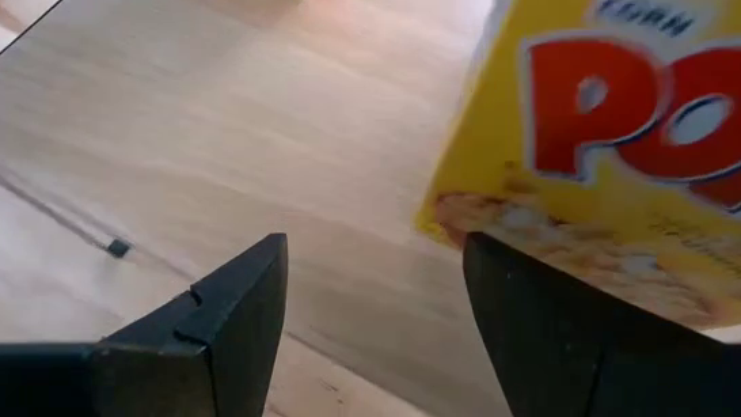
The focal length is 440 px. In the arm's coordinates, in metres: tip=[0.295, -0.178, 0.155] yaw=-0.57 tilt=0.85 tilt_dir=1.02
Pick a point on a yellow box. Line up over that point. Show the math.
Yellow box: pixel (615, 133)
Where the gripper would land: (377, 271)
Gap right in the image ≈ 0.031 m
Gap up in the image ≈ 0.001 m
Image right, in the arm's axes = (cos(yaw), sin(yaw)) = (cos(-0.57), sin(-0.57)) = (0.842, -0.540)
Image up, in the arm's axes = (-sin(yaw), cos(yaw)) = (0.540, 0.842)
Move = gap right × image right + gap up × image up = 0.031 × (0.842, -0.540) + 0.001 × (0.540, 0.842) = (0.027, -0.016) m
Target = tip + move = (0.295, -0.178) + (0.027, -0.016) = (0.322, -0.194) m
Distance to move = √(0.027² + (-0.016)²) = 0.031 m
Lined up to begin with (within 0.02 m)? 0.031 ≥ 0.02, so no
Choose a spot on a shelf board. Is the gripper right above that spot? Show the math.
Shelf board: pixel (236, 106)
Where the gripper would land: (377, 271)
Gap right in the image ≈ -0.046 m
Gap up in the image ≈ 0.056 m
Image right, in the arm's axes = (cos(yaw), sin(yaw)) = (cos(-0.57), sin(-0.57)) = (0.842, -0.540)
Image up, in the arm's axes = (-sin(yaw), cos(yaw)) = (0.540, 0.842)
Move = gap right × image right + gap up × image up = -0.046 × (0.842, -0.540) + 0.056 × (0.540, 0.842) = (-0.008, 0.072) m
Target = tip + move = (0.295, -0.178) + (-0.008, 0.072) = (0.287, -0.106) m
Distance to move = √((-0.008)² + 0.072²) = 0.072 m
Lined up (within 0.02 m)? 0.072 ≥ 0.02, so no
